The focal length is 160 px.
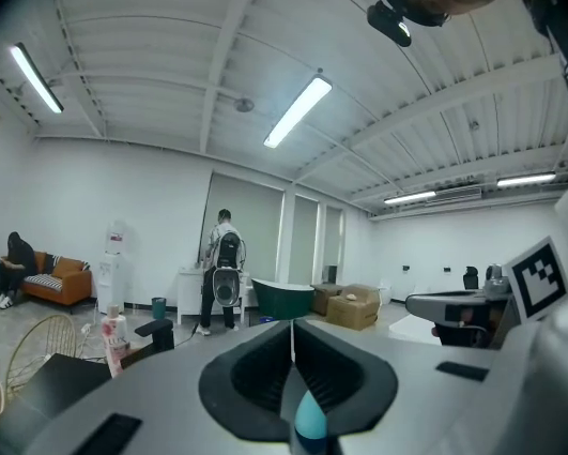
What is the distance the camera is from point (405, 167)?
2476mm

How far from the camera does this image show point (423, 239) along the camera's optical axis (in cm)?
336.8

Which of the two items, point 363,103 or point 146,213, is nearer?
point 363,103

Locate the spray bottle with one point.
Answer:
[309, 415]

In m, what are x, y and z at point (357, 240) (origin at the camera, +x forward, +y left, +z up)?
(4.445, -2.153, -0.363)

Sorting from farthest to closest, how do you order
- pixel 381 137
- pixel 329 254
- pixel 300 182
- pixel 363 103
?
1. pixel 329 254
2. pixel 300 182
3. pixel 381 137
4. pixel 363 103

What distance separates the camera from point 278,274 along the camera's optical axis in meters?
3.214

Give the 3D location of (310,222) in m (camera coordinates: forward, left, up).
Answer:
(3.791, -0.634, 0.129)

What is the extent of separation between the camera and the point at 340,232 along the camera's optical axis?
4.222 metres

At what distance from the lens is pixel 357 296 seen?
2484mm

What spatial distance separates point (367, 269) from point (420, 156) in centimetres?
350.6

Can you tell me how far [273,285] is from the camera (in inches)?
104.62

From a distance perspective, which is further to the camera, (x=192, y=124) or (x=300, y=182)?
(x=300, y=182)

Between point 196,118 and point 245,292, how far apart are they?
2716 mm

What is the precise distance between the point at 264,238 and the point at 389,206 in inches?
143.09

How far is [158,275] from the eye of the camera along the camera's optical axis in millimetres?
2150

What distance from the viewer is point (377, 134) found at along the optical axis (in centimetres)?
172.4

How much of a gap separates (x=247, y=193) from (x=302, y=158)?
4.083ft
